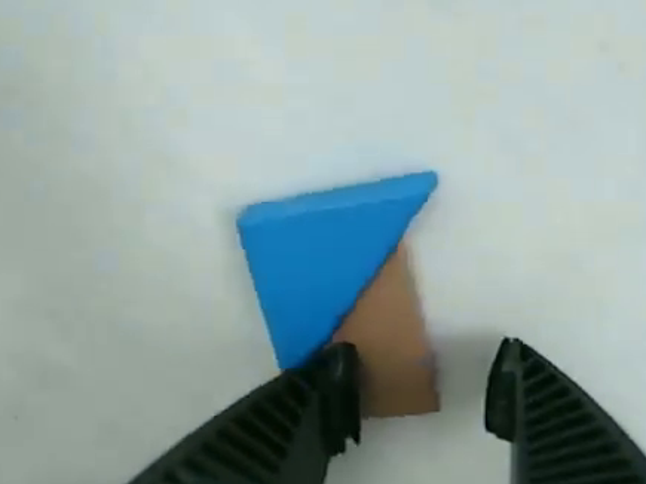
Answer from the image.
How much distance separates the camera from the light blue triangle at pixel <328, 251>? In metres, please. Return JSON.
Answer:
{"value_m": 0.112}
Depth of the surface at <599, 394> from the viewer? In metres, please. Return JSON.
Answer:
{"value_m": 0.116}
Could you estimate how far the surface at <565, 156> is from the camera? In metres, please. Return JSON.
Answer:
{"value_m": 0.102}
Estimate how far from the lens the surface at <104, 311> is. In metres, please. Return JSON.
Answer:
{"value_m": 0.130}
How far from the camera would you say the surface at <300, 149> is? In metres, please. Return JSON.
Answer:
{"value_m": 0.110}
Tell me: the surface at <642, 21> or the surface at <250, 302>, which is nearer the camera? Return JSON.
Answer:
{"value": "surface at <642, 21>"}
